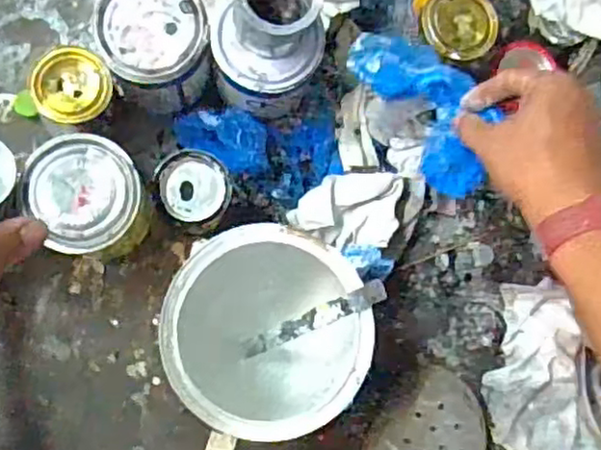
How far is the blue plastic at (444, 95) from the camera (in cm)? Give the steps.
Edge pixels: (364, 33), (473, 191)
Physical span: about 16.7 cm
Span in the image = sqrt((473 - 364)^2 + (191 - 33)^2) = 192 px
Focal length: about 670 px
Depth = focal length * physical span / span in the image = 670 * 16.7 / 192 = 58.3 cm
